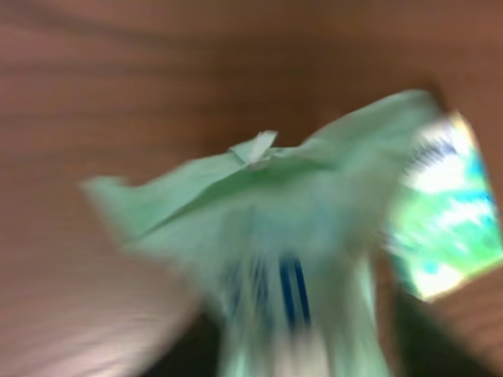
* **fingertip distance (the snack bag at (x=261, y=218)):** 2.5 inches
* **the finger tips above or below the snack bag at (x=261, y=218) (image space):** below
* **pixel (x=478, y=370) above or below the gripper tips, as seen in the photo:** below
